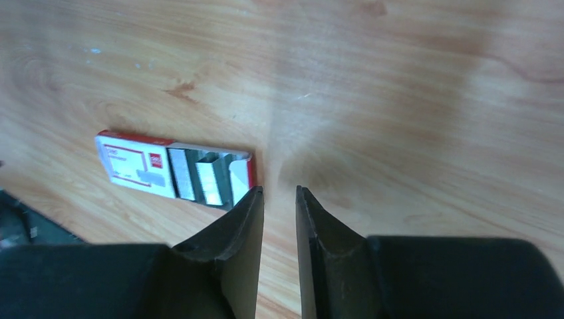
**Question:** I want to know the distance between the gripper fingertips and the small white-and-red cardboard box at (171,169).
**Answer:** The gap is 7.3 centimetres.

